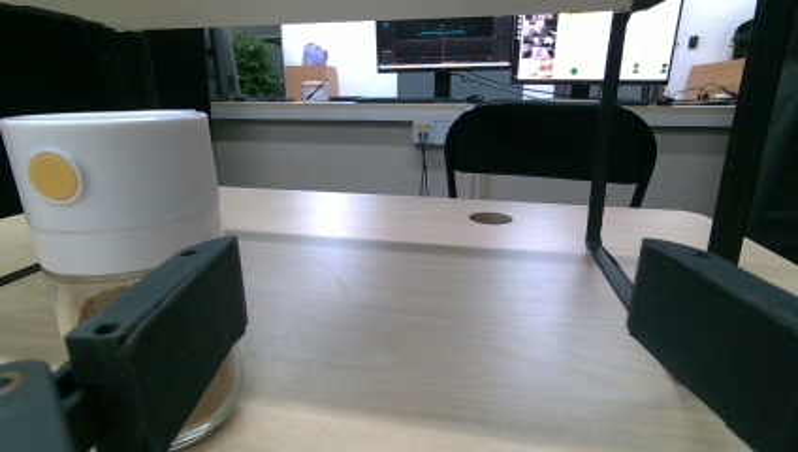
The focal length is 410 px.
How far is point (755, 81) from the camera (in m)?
0.16
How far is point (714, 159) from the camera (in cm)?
138.8
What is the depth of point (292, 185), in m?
1.71
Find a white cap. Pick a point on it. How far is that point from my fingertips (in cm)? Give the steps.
Where the fingertips would meet: pixel (430, 248), depth ~ 11.2 cm
White cap: pixel (115, 170), depth ~ 12.2 cm
Forward = object depth - fingertip depth = 12.2 - 11.2 = 1.0 cm
Right of the fingertips ~ -9.4 cm
Down from the fingertips ~ -2.3 cm
Total distance = sqrt(forward**2 + right**2 + down**2) = sqrt(1.0**2 + (-9.4)**2 + (-2.3)**2) = 9.7 cm
